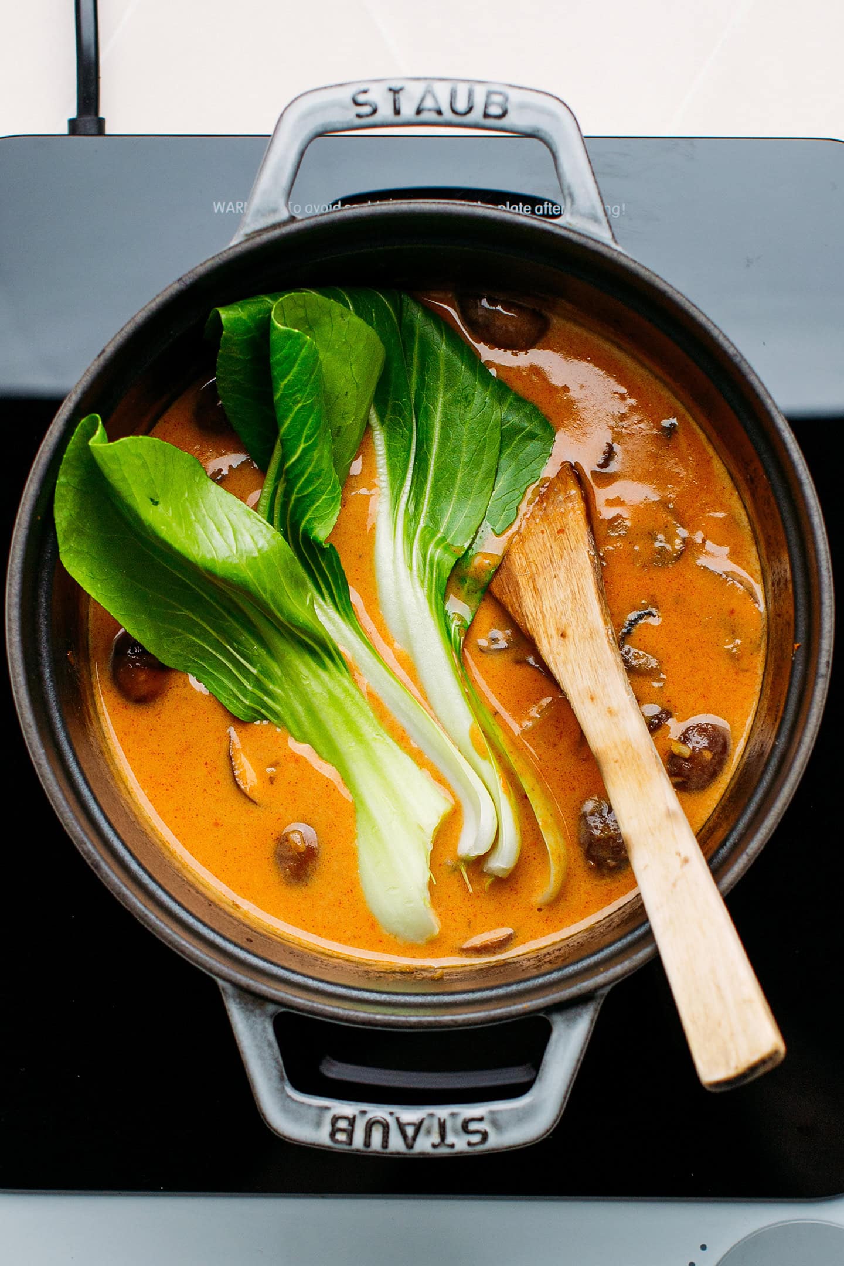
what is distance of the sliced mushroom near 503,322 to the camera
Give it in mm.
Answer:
The depth is 450 mm.
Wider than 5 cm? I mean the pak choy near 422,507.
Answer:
Yes
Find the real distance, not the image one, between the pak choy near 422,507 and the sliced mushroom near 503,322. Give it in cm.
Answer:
Estimated: 6.7 cm.
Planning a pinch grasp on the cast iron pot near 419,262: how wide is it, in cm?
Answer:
roughly 24.4 cm
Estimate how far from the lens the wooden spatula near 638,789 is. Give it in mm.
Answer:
It's 402 mm away.
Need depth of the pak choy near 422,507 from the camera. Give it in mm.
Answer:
444 mm, roughly.
